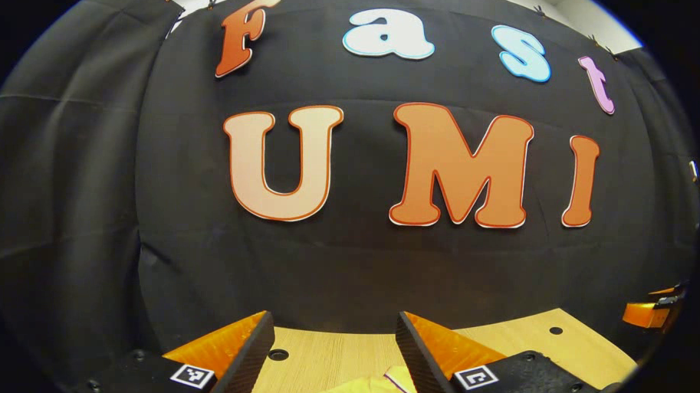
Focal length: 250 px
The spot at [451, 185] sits 0.509 metres from the camera.
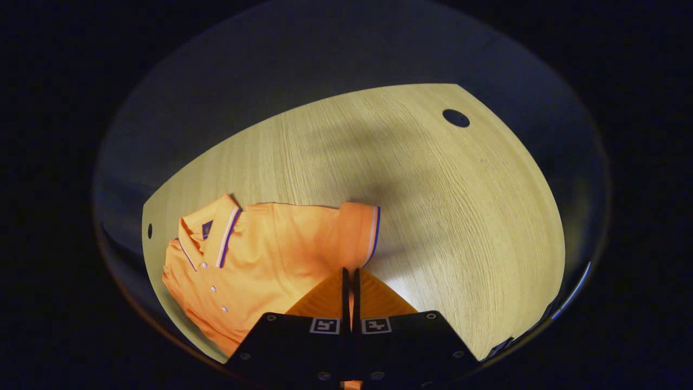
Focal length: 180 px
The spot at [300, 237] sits 0.197 metres from the camera.
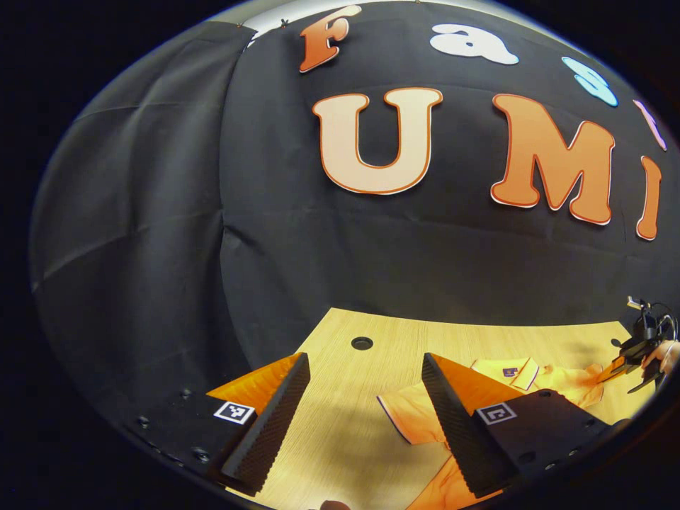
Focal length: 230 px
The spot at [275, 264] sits 0.631 metres from the camera.
